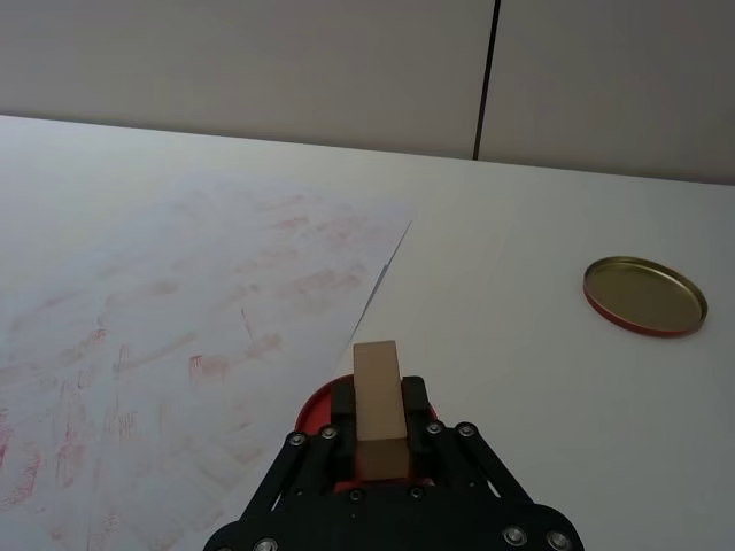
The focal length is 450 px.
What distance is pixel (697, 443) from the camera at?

20.3 centimetres

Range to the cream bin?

No cream bin visible

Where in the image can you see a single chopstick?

Not in frame

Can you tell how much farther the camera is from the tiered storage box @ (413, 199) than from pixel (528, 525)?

No tiered storage box in this image

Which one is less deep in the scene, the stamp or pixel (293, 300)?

The stamp

